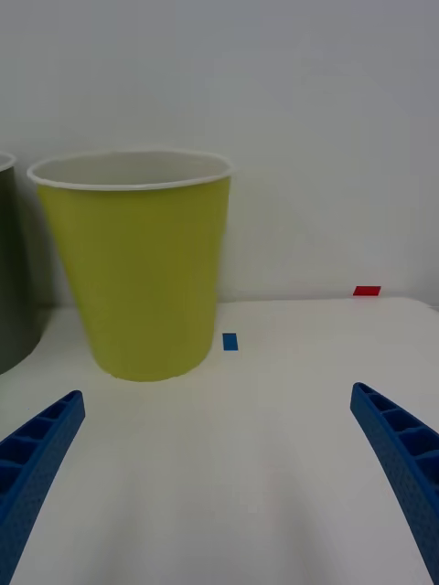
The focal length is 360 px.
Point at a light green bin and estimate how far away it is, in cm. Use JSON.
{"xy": [137, 273], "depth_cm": 33.7}
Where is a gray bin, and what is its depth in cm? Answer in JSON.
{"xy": [14, 273], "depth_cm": 40.0}
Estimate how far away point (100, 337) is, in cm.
39.7
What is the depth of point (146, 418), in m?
0.372
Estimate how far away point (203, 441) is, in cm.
34.8
